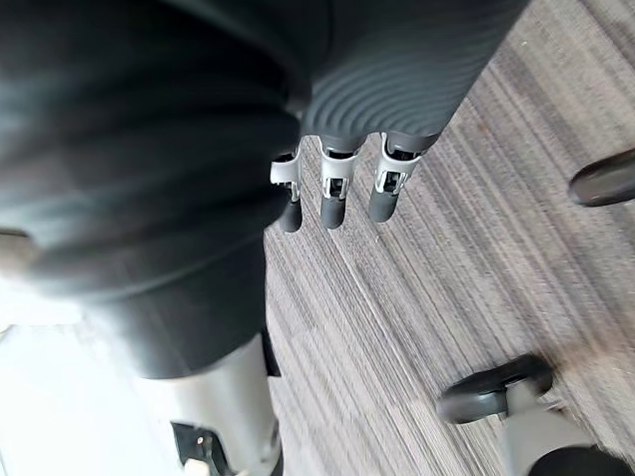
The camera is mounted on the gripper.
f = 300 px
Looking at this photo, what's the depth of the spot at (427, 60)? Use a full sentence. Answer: From the viewpoint of this photo, the spot at (427, 60) is 73 mm away.
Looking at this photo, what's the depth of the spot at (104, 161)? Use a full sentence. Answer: From the viewpoint of this photo, the spot at (104, 161) is 44 mm away.
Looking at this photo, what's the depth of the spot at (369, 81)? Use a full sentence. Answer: From the viewpoint of this photo, the spot at (369, 81) is 75 mm away.
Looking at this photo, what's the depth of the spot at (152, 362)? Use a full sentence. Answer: From the viewpoint of this photo, the spot at (152, 362) is 58 mm away.
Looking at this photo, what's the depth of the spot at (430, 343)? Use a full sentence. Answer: From the viewpoint of this photo, the spot at (430, 343) is 618 mm away.
